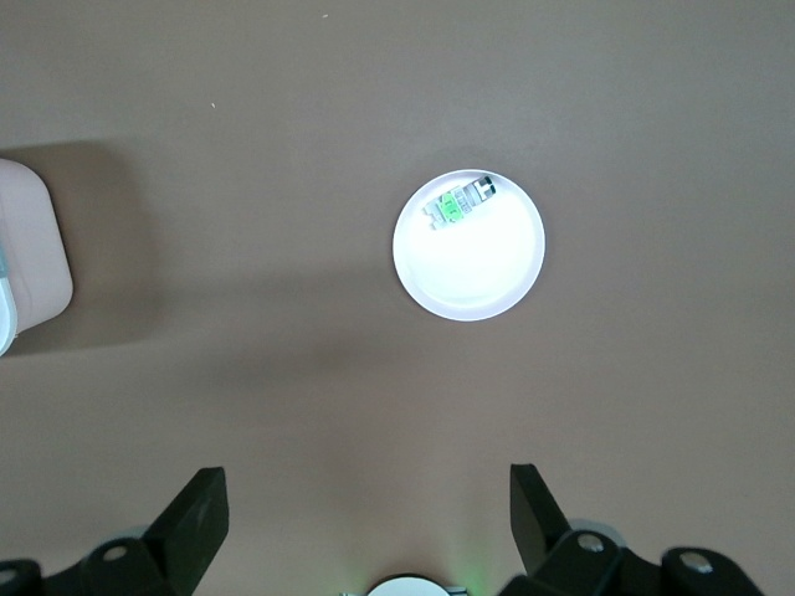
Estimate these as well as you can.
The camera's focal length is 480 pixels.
Edge to edge, the white plate @ (x=467, y=270) spans 18.5 cm.
